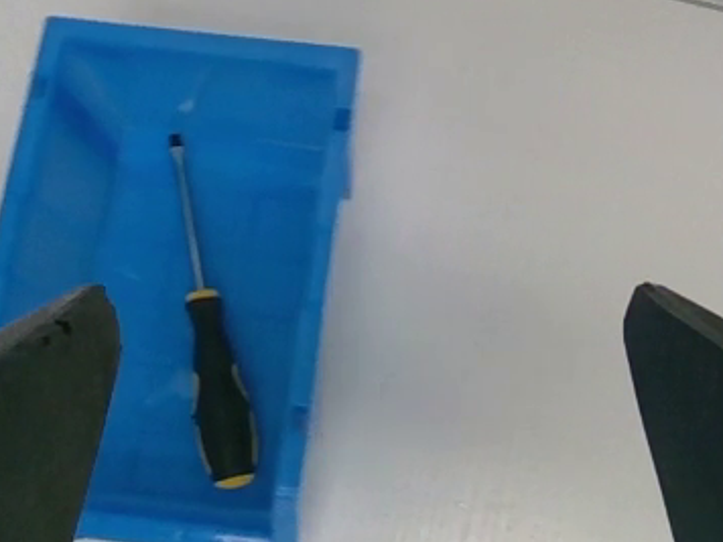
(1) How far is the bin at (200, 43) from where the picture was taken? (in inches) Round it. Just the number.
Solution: 16
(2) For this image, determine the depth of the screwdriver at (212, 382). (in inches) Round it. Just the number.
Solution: 18
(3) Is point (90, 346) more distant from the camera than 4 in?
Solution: Yep.
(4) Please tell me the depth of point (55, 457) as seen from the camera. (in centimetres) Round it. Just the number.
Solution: 12
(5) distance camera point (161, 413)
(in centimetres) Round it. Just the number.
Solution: 48
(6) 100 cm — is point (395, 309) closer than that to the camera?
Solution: Yep.
